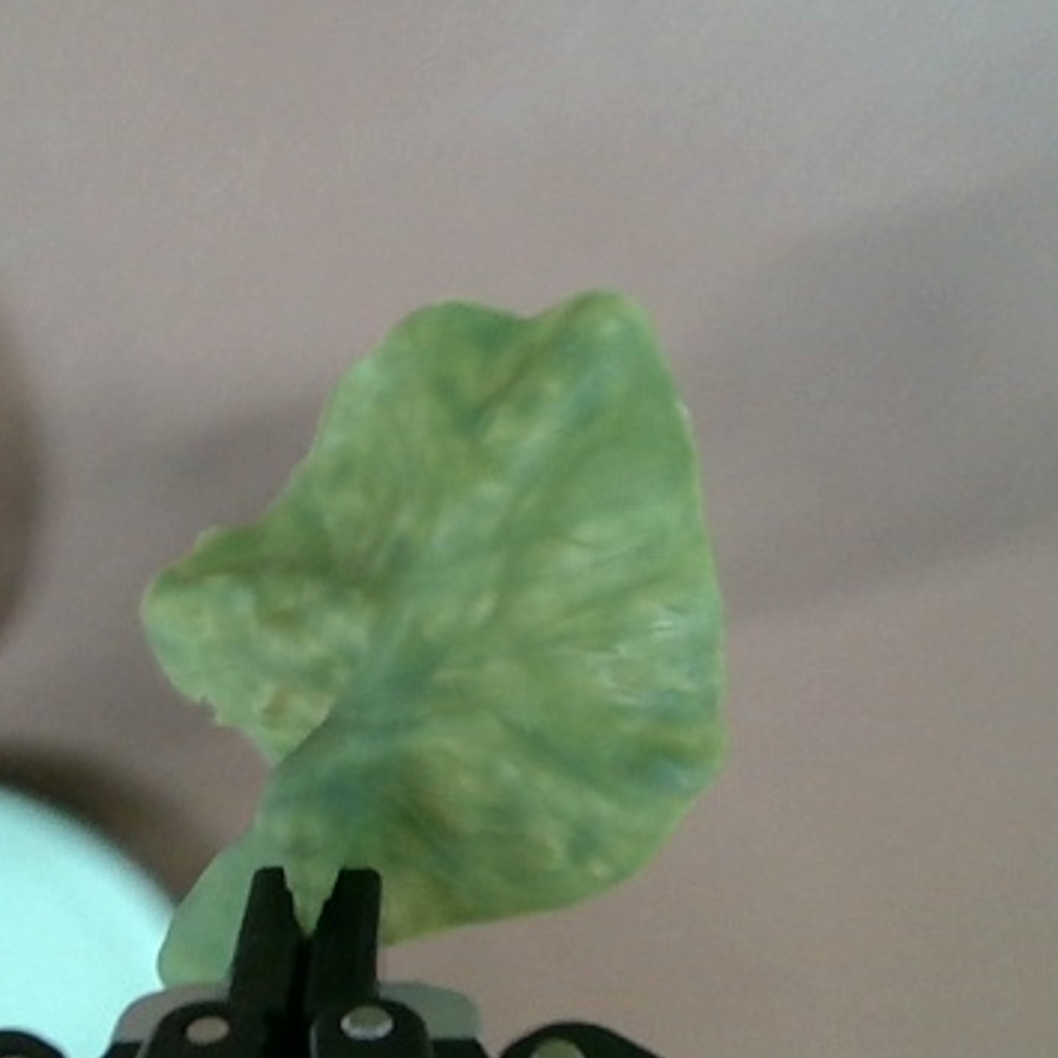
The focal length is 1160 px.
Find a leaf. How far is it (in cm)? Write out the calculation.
Location: (461, 635)
Endpoints: (370, 356), (462, 922)
Apparent size = √((462 - 370)² + (922 - 356)²) = 573 px
True size ≈ 7.8 cm
Depth = focal length × true size / apparent size = 1160 × 7.8 / 573 = 15.8 cm
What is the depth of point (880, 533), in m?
0.34
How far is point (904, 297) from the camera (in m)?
0.32
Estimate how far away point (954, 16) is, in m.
0.30
